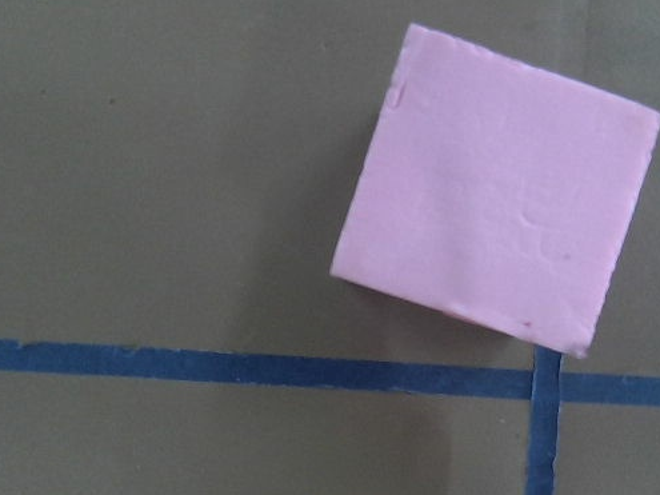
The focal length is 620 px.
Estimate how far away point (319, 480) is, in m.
0.20
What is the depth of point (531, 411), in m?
0.20
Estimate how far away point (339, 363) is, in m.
0.20
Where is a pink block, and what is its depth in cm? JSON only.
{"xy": [506, 167], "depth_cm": 14.0}
